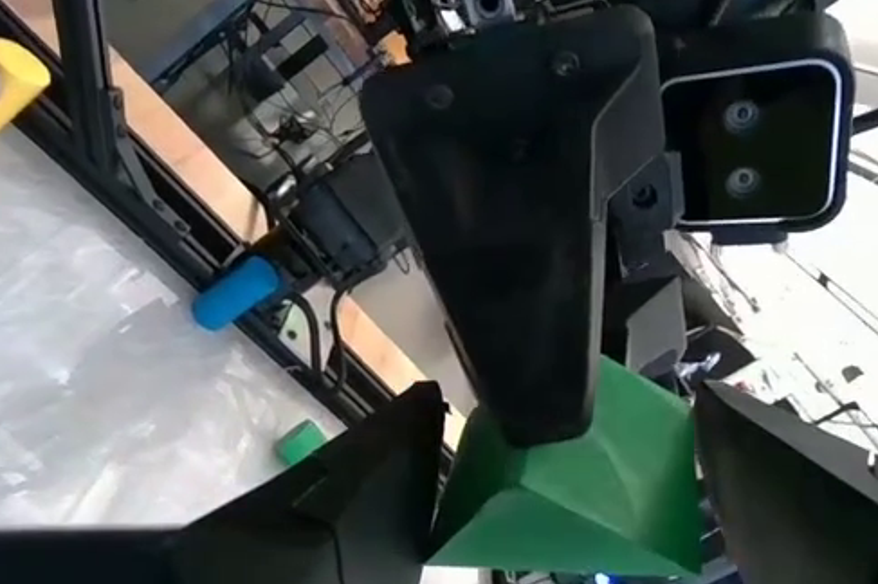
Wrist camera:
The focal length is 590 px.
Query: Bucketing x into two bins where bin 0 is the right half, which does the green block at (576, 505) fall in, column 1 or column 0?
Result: Column 0
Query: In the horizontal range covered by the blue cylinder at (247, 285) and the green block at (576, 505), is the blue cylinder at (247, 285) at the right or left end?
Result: Left
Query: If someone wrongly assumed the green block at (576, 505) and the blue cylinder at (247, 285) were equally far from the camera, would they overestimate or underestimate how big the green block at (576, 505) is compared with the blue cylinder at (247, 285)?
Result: Overestimate
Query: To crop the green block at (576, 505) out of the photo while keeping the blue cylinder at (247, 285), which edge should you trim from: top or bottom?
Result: Bottom
